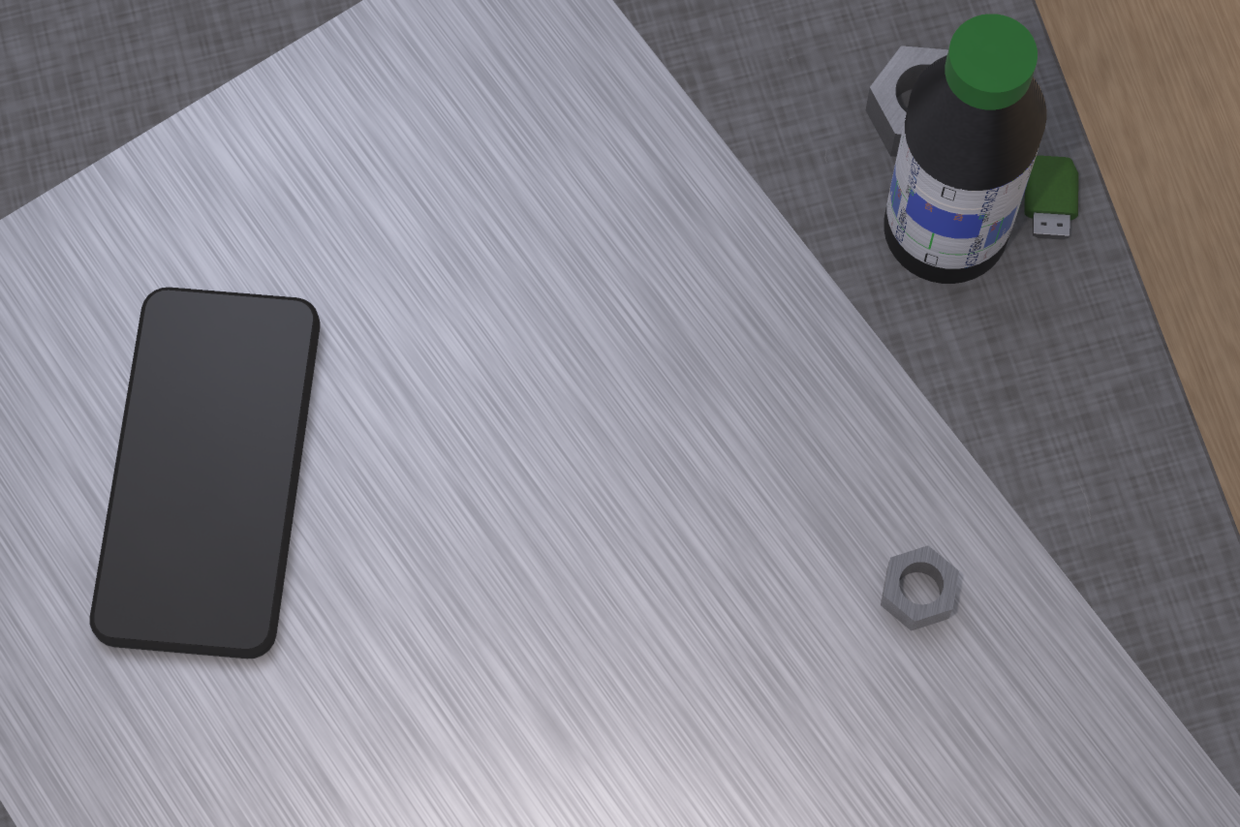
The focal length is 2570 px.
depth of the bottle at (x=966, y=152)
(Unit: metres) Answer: 0.897
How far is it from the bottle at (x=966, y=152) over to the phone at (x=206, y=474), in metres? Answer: 0.306
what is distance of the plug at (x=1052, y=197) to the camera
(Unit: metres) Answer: 1.001
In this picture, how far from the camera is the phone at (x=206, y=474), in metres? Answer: 0.964
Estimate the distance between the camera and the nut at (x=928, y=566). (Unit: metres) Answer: 0.948
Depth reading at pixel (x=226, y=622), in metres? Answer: 0.945
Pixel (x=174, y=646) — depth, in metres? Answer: 0.943
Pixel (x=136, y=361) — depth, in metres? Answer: 0.980
